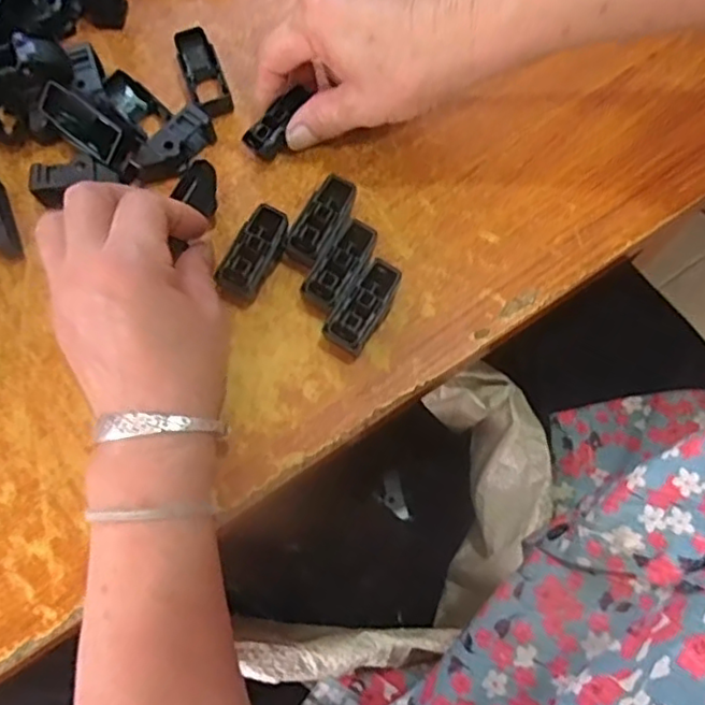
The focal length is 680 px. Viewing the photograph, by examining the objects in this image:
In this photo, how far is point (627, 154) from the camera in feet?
1.299

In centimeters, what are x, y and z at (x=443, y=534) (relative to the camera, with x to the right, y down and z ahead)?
(7.9, 15.8, 58.6)

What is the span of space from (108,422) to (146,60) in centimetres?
24.2

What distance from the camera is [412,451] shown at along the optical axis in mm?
594

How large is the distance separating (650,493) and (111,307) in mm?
254

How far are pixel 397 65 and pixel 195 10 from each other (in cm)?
18.4

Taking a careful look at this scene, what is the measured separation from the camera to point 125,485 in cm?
28.9

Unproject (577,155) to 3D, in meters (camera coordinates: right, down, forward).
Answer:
(0.132, -0.116, 0.396)

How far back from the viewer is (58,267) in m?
0.313

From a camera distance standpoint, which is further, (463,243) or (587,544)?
(463,243)

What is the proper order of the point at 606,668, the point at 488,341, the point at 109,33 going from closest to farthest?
the point at 606,668 → the point at 488,341 → the point at 109,33

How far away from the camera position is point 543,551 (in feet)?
1.143

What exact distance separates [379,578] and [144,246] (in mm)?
399

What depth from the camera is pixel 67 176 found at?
375mm

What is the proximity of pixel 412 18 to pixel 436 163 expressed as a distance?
100 millimetres

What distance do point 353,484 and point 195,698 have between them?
356mm

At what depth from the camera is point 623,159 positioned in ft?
1.297

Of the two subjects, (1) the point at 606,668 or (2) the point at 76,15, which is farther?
(2) the point at 76,15

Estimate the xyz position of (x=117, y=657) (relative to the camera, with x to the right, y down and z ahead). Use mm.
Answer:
(-91, 118, 261)

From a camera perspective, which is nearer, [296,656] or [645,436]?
[296,656]

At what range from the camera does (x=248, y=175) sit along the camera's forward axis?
0.394 m

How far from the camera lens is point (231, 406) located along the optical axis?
14.13 inches

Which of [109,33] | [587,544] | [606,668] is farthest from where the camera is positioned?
[109,33]
